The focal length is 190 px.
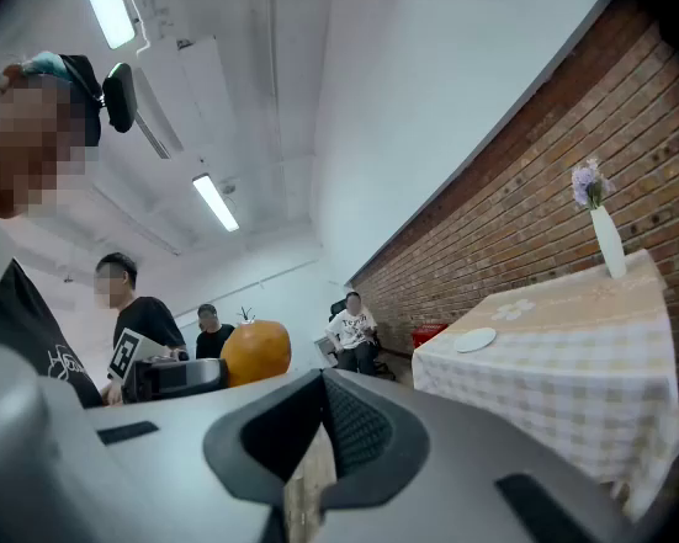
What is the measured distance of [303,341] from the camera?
3284mm

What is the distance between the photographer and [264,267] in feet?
11.847

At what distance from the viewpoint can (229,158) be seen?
193.4 centimetres

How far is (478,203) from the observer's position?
36.72 inches

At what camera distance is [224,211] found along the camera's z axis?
2.290 m

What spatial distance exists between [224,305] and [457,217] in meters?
3.858

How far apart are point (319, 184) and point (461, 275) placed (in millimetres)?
2353

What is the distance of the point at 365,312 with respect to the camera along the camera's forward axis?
2352 millimetres

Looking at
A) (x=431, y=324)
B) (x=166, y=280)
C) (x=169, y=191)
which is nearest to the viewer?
(x=431, y=324)

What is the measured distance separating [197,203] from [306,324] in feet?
9.364

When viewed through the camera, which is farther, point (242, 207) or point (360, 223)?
point (242, 207)

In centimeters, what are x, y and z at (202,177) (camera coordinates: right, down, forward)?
(-149.8, -106.9, 164.1)

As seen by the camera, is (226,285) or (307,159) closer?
(307,159)

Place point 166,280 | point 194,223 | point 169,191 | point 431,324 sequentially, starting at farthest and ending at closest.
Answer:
point 166,280 → point 194,223 → point 169,191 → point 431,324

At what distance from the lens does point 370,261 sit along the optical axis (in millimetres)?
2541

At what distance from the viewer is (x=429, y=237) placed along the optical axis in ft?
4.623

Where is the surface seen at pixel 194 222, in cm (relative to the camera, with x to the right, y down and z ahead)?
(-260.4, -92.4, 274.3)

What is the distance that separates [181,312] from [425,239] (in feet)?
14.298

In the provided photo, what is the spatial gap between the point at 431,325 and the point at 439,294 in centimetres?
33.7

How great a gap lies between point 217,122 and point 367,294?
116.54 inches

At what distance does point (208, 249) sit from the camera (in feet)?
11.491

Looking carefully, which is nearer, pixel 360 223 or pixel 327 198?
pixel 360 223

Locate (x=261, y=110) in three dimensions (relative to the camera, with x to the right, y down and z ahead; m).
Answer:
(-0.790, -1.756, 1.545)
